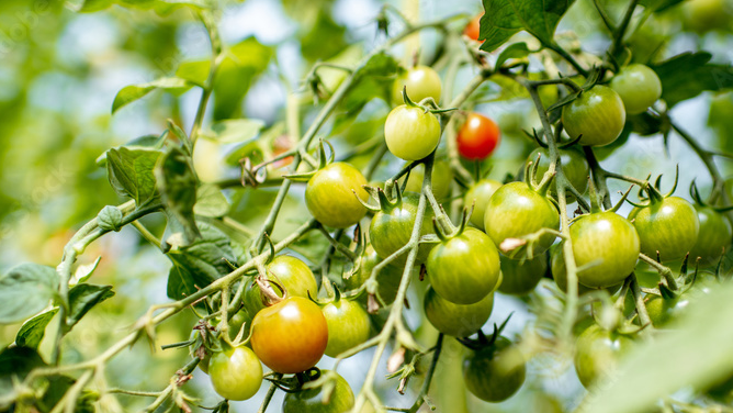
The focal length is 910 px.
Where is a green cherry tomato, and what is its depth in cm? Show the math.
Location: (604, 248)
Edges: (598, 213), (609, 286)
Apparent size = sqrt((609 - 598)^2 + (286 - 213)^2) = 74 px
True size: about 2.4 cm
Distance = focal length * true size / apparent size = 910 * 2.4 / 74 = 29.5 cm
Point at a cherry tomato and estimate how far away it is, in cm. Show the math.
Location: (290, 335)
Edges: (258, 357), (320, 312)
Apparent size = sqrt((320 - 258)^2 + (357 - 312)^2) = 77 px
True size: about 2.5 cm
Distance = focal length * true size / apparent size = 910 * 2.5 / 77 = 29.5 cm
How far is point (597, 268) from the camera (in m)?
0.291
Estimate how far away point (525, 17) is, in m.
0.336
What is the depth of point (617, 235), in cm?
28.8
